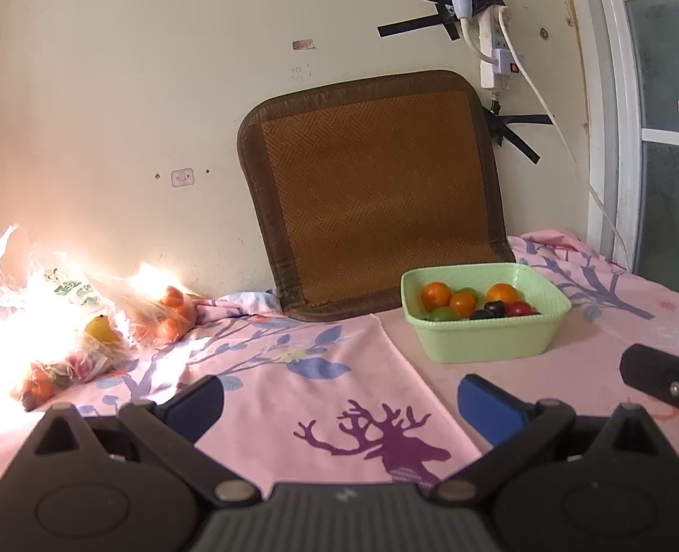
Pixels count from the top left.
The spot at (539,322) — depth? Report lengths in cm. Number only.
30.6

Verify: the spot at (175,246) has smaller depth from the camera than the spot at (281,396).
No.

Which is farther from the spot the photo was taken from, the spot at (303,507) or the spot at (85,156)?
spot at (85,156)

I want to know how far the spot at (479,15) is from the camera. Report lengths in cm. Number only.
46.1

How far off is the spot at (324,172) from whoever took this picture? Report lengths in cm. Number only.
52.1

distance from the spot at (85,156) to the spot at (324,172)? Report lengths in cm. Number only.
37.0

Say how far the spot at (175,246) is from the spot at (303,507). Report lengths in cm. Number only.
53.5

